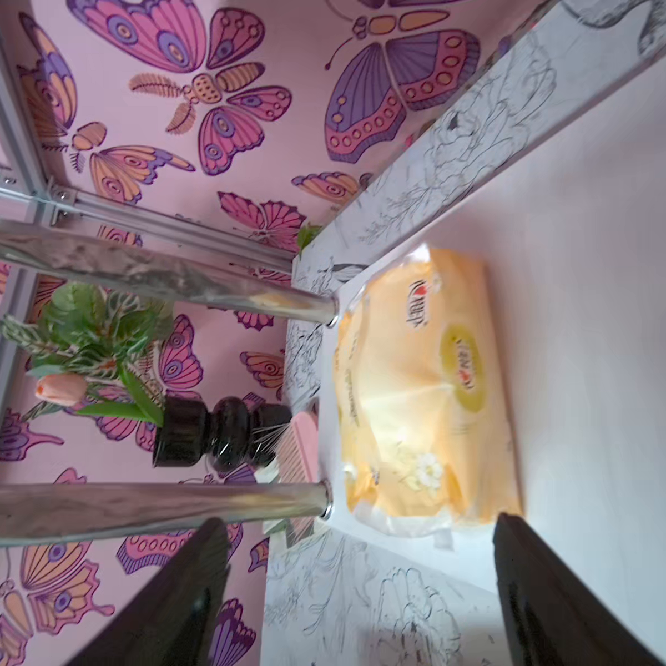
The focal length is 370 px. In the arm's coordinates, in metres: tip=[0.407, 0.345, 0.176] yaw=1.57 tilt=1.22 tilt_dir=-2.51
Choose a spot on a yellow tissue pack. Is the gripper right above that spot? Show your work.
Yellow tissue pack: at (427, 447)
Spot straight below the gripper: (589, 527)
Offset right in the picture ~ -0.049 m
Offset up in the picture ~ 0.029 m
Picture right, in the arm's axes = (cos(yaw), sin(yaw)) = (cos(1.57), sin(1.57)) = (0.001, 1.000)
Picture up, in the arm's axes = (-sin(yaw), cos(yaw)) = (-1.000, 0.001)
Move = offset right * picture right + offset up * picture up = -0.049 * (0.001, 1.000) + 0.029 * (-1.000, 0.001) = (-0.029, -0.049) m
Target = tip + move = (0.407, 0.345) + (-0.029, -0.049) = (0.378, 0.296) m
Distance to move = sqrt((-0.029)**2 + (-0.049)**2) = 0.057 m
Lined up (within 0.02 m)? 0.057 >= 0.02, so no
